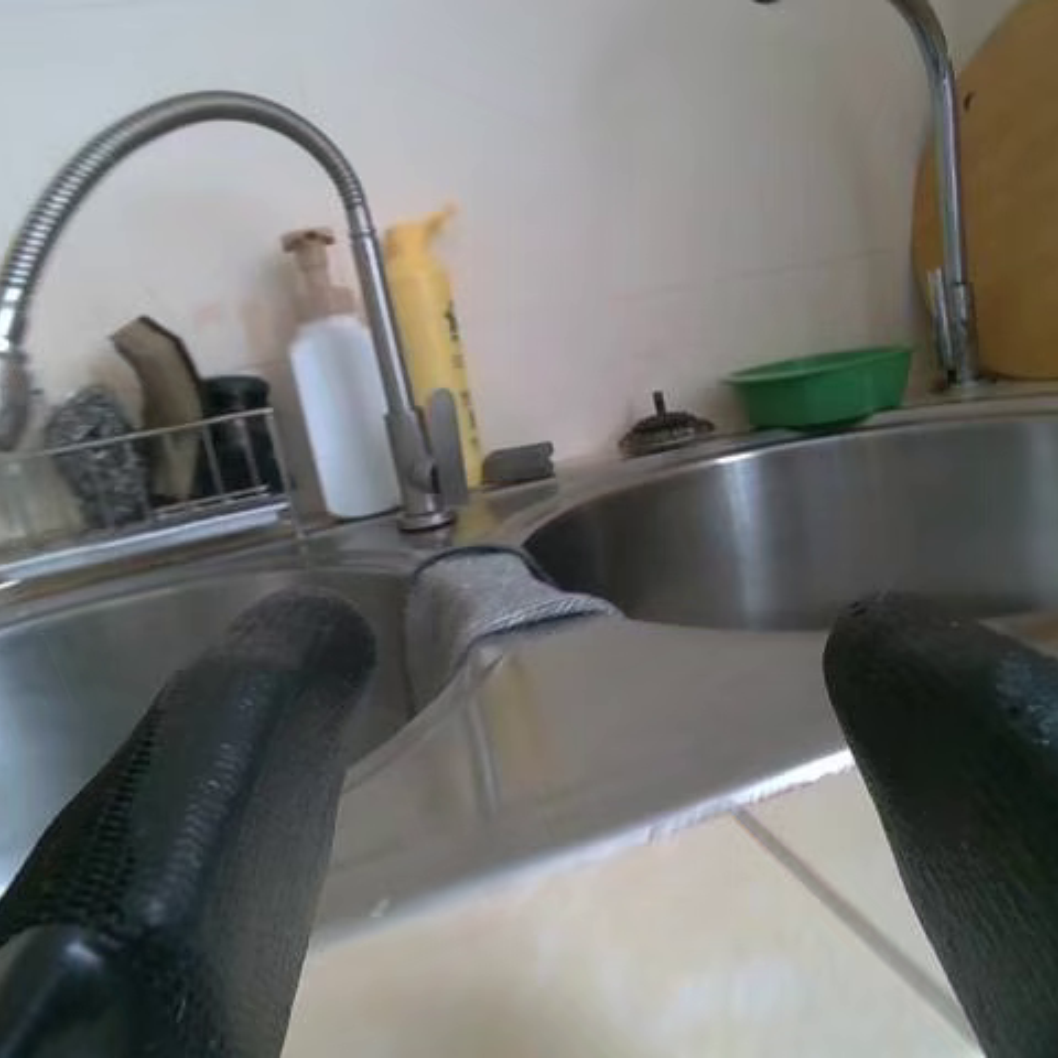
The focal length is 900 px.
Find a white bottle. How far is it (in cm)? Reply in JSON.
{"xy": [333, 358], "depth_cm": 57.4}
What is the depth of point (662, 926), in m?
0.149
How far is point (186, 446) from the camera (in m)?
0.555
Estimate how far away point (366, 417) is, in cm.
58.3
